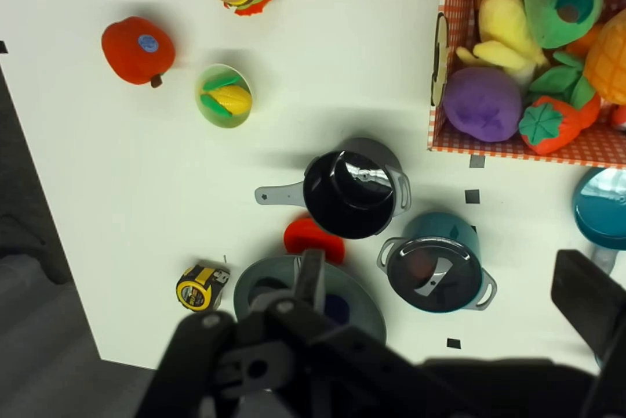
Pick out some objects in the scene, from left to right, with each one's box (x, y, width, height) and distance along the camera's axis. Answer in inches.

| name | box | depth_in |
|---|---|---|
| plush tomato | [101, 17, 75, 71] | 20.4 |
| yellow tape measure | [176, 265, 54, 46] | 26.7 |
| cup with toy corn | [195, 64, 57, 64] | 20.6 |
| teal pot with lid | [377, 212, 120, 101] | 19.9 |
| purple plush toy | [442, 67, 81, 75] | 15.7 |
| yellow plush banana | [478, 0, 71, 69] | 15.8 |
| plush tomato | [519, 96, 64, 59] | 15.5 |

